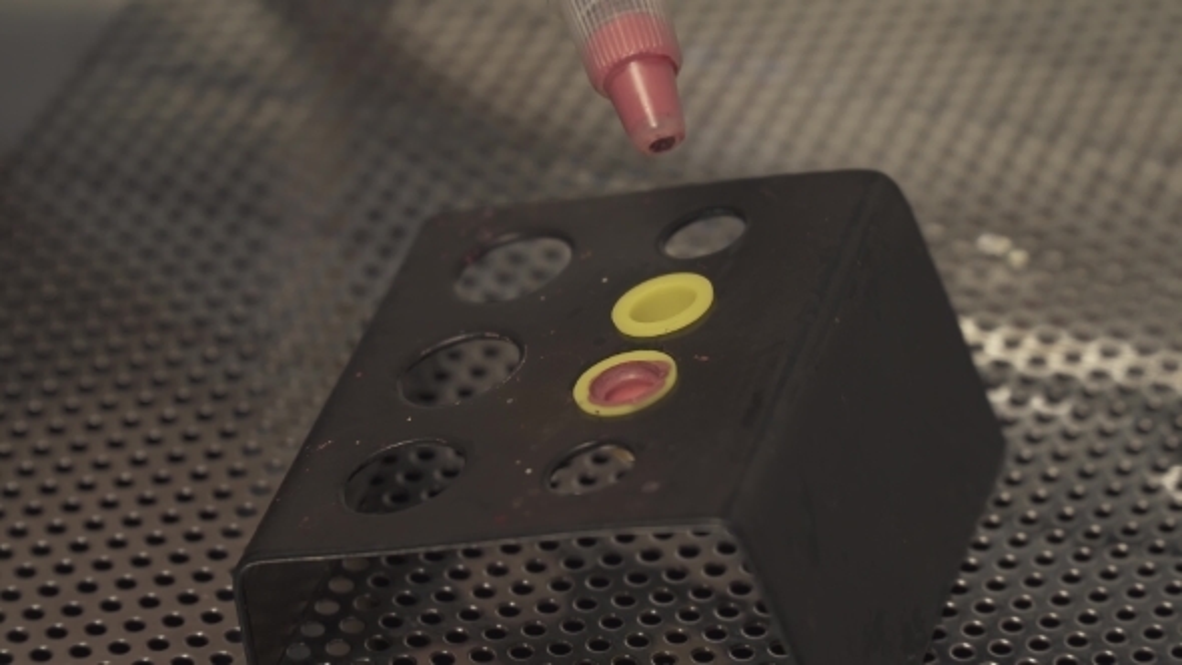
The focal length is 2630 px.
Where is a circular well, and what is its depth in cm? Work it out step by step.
Position in the image: (403, 475)
Opposite edges: (345, 497), (463, 455)
Size in pixels = √((463 - 345)² + (497 - 455)²) = 125 px
Physical size ≈ 1.8 cm
Depth = focal length · physical size / size in pixels = 2630 · 1.8 / 125 = 37.9 cm
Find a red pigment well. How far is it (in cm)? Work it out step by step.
Position in the image: (628, 383)
Opposite edges: (587, 397), (668, 371)
Size in pixels = √((668 - 587)² + (397 - 371)²) = 85 px
Physical size ≈ 1.0 cm
Depth = focal length · physical size / size in pixels = 2630 · 1.0 / 85 = 30.9 cm
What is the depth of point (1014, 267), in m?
0.416
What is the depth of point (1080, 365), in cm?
39.5
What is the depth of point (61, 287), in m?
0.426
